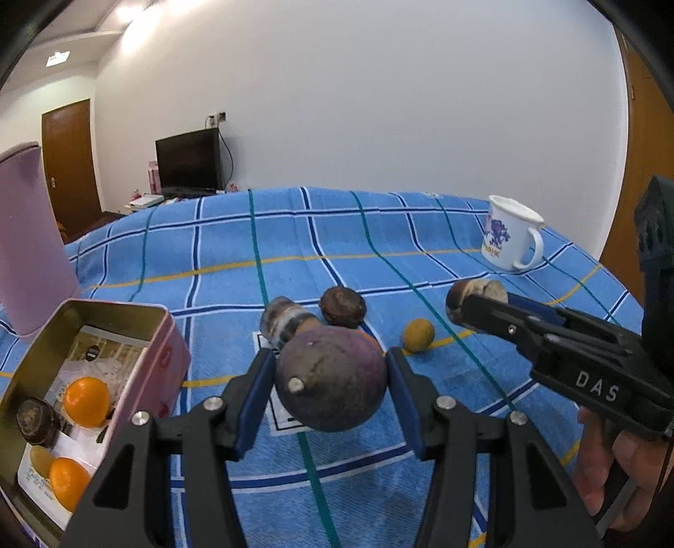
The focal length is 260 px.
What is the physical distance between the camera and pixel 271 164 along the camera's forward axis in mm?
1441

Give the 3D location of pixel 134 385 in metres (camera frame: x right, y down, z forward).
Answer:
(-0.108, 0.054, 0.105)

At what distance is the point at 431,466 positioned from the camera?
118 mm

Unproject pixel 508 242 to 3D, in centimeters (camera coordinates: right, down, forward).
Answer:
(26.5, -6.9, 31.2)

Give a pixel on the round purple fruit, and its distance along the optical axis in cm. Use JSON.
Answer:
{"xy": [331, 380], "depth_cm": 9.3}

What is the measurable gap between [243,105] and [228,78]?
10.80 inches

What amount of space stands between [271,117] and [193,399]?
159.2cm

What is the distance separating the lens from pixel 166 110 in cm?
147.3

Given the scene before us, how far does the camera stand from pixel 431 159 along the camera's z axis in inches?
42.91

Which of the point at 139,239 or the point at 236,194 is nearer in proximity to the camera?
the point at 139,239

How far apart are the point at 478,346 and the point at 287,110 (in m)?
1.528

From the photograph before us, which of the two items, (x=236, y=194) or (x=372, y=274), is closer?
(x=372, y=274)

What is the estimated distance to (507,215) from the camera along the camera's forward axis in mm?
294

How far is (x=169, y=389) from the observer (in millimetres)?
140

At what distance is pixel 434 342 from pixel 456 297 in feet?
0.248

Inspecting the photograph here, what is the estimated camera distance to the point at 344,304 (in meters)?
0.214

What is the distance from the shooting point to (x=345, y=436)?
139 millimetres

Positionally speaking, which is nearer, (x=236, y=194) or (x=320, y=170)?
(x=236, y=194)
